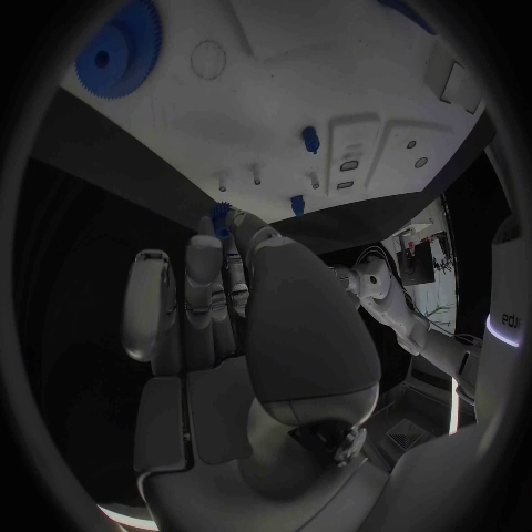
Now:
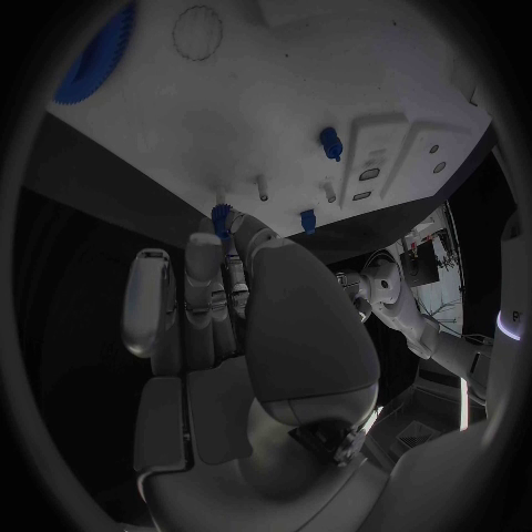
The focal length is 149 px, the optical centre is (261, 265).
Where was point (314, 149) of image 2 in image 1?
[298, 144]
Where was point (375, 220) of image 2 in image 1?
[363, 210]
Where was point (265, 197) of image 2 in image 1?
[258, 181]
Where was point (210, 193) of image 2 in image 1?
[214, 177]
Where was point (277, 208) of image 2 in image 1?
[270, 193]
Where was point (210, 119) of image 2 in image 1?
[216, 120]
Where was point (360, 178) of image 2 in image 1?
[341, 169]
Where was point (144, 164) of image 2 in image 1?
[163, 151]
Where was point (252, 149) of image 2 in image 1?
[248, 143]
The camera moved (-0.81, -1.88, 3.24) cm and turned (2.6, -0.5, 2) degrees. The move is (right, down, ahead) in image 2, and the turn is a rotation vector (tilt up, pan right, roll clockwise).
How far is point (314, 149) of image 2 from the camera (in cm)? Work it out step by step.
Same point in image 1: (298, 144)
Lens distortion: too large to triangulate
Depth ≈ 10.7 cm
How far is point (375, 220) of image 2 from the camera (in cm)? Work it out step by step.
Same point in image 1: (363, 210)
Lens distortion: too large to triangulate
Depth ≈ 26.0 cm
